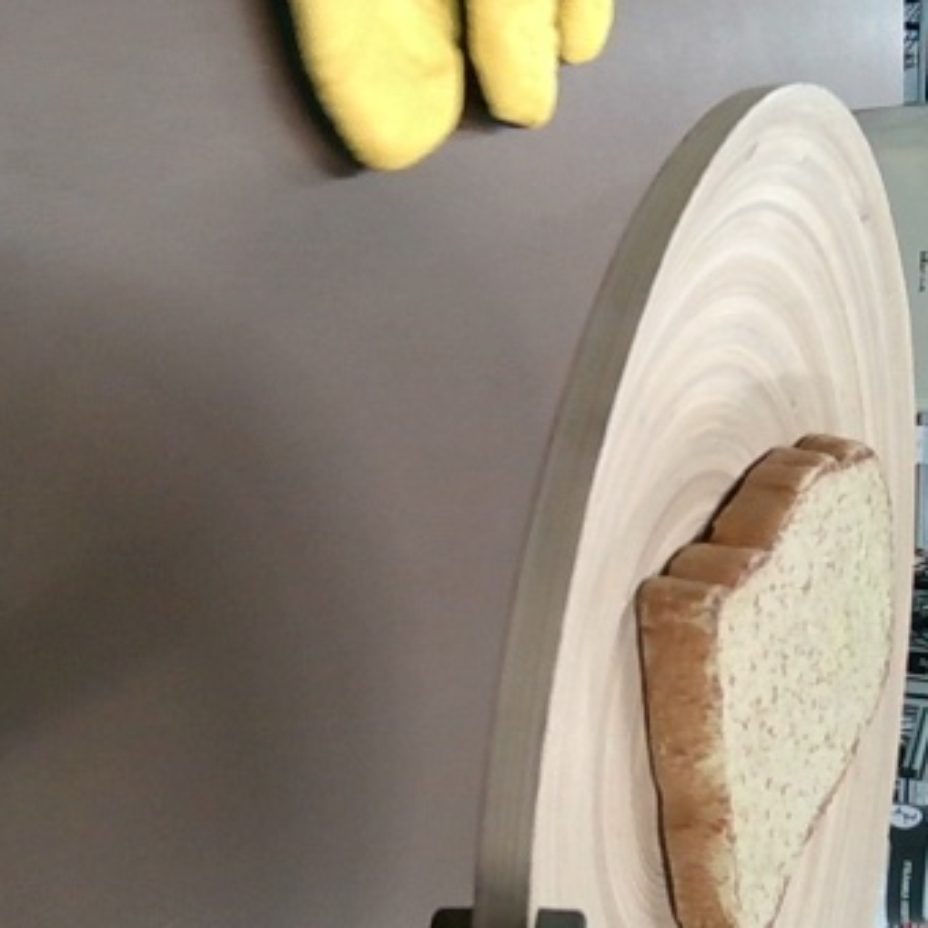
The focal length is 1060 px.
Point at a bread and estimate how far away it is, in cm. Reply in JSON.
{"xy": [765, 615], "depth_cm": 23.7}
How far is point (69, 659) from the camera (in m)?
0.279
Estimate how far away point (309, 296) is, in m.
0.354
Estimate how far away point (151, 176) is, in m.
0.289
